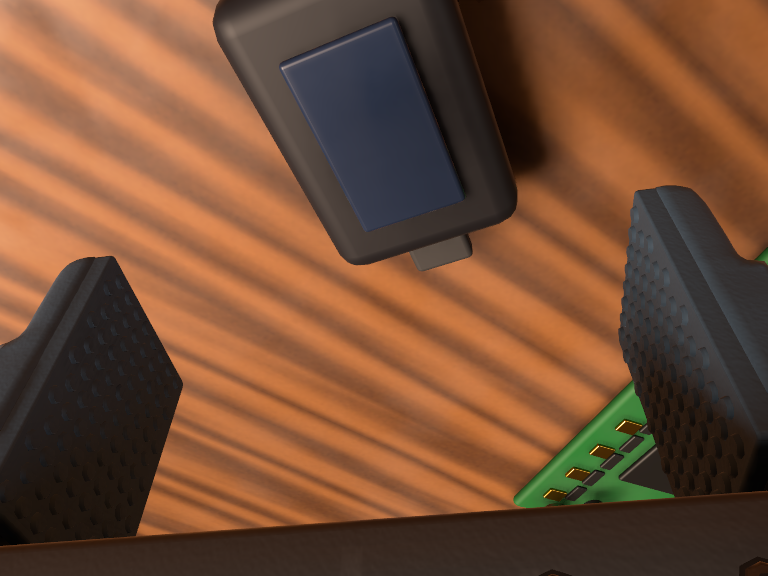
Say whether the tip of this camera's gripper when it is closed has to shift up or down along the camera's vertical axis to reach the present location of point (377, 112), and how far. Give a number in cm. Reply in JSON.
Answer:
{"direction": "up", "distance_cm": 4.8}

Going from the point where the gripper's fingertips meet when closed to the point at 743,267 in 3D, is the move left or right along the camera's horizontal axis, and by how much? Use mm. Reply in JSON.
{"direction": "right", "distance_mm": 52}

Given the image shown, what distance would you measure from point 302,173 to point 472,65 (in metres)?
0.055

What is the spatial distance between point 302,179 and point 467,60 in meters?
0.057

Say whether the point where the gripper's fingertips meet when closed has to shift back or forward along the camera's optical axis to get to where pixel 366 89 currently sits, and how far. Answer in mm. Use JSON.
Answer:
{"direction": "forward", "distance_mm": 36}

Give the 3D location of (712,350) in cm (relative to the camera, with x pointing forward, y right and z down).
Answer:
(8.6, 4.3, 0.8)

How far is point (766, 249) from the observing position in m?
0.233

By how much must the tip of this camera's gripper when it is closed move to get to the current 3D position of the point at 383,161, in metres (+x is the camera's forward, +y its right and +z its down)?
(0.050, 0.001, -0.037)

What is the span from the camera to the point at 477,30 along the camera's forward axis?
7.32 inches

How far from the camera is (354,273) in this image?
0.245 meters

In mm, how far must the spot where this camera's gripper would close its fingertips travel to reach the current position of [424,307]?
126

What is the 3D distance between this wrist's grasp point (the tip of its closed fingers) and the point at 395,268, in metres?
0.113

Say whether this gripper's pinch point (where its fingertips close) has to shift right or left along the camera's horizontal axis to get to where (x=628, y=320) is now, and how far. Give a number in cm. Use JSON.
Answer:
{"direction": "right", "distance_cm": 4.8}

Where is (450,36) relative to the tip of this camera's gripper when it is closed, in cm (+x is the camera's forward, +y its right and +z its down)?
(3.1, 1.7, -6.4)

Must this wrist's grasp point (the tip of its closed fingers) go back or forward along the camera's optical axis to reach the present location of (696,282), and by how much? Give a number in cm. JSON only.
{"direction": "back", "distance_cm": 3.7}

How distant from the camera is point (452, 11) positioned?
16.1cm

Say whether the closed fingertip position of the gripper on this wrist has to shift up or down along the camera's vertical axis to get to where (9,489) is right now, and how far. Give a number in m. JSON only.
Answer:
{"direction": "down", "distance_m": 0.025}

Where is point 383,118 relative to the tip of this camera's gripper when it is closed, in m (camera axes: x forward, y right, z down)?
(0.041, 0.001, -0.047)

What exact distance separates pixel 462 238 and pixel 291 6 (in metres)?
0.090

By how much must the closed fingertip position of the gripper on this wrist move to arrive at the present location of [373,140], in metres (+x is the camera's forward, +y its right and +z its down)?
(0.045, -0.002, -0.042)
